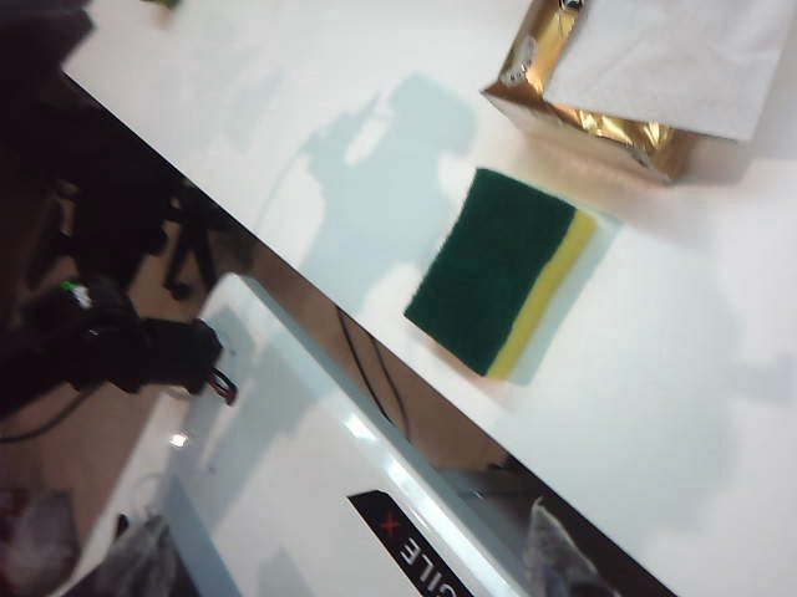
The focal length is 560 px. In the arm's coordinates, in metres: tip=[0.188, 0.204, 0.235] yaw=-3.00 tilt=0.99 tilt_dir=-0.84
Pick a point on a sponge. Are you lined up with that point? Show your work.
Sponge: pixel (516, 239)
Going straight down, the gripper lands at: (699, 465)
Gap right in the picture ≈ -0.073 m
Gap up in the picture ≈ 0.112 m
Picture right, in the arm's axes = (cos(yaw), sin(yaw)) = (cos(-3.00), sin(-3.00)) = (-0.990, -0.141)
Picture up, in the arm's axes = (-sin(yaw), cos(yaw)) = (0.141, -0.990)
Move = gap right * picture right + gap up * picture up = -0.073 * (-0.990, -0.141) + 0.112 * (0.141, -0.990) = (0.088, -0.101) m
New position = tip + move = (0.188, 0.204) + (0.088, -0.101) = (0.276, 0.103) m
Distance to move = sqrt(0.088^2 + (-0.101)^2) = 0.134 m
Lined up (within 0.02 m)? 0.134 >= 0.02, so no
